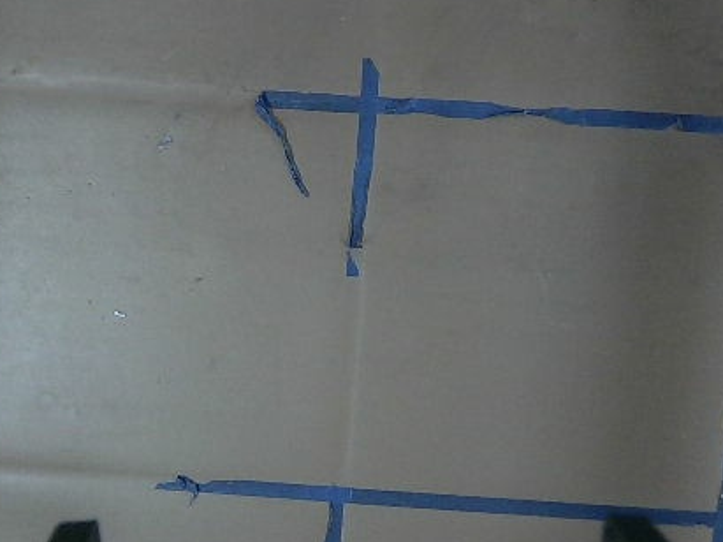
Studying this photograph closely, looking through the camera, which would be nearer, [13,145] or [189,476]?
[13,145]

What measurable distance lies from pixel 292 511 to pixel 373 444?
0.067 m

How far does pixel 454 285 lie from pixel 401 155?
0.085 meters

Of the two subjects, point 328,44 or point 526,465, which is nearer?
point 328,44

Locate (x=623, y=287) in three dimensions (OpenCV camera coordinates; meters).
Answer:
(0.156, 0.010, 0.507)

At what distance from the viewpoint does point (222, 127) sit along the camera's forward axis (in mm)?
475

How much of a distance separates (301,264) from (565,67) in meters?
0.191

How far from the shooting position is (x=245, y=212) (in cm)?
48.4

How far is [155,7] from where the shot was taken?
1.509 ft

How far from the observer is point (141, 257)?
0.485 metres

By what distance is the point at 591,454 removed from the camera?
52.5 cm

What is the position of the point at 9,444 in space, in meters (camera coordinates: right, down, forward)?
(-0.221, 0.109, 0.501)

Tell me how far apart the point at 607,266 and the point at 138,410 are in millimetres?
299

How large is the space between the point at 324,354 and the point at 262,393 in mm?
45

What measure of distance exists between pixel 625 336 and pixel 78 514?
358 mm

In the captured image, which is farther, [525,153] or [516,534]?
[516,534]

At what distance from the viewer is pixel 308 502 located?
1.706 ft

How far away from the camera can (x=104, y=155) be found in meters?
0.473

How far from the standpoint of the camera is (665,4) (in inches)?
18.85

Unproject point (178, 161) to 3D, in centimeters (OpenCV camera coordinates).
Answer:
(-10.8, -6.5, 47.6)

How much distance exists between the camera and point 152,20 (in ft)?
1.512
